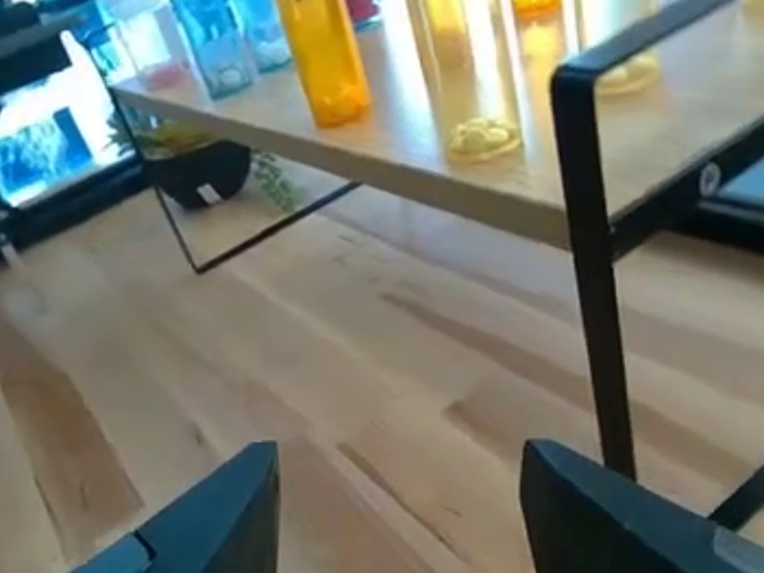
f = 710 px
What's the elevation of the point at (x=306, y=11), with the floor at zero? approx. 0.186 m
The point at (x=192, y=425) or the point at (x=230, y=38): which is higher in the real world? the point at (x=230, y=38)
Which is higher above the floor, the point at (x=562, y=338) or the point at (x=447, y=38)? the point at (x=447, y=38)
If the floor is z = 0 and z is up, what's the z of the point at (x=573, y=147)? approx. 0.165 m
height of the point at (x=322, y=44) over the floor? approx. 0.175 m
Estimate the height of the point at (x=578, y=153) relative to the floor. approx. 0.164 m
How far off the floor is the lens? approx. 0.227 m
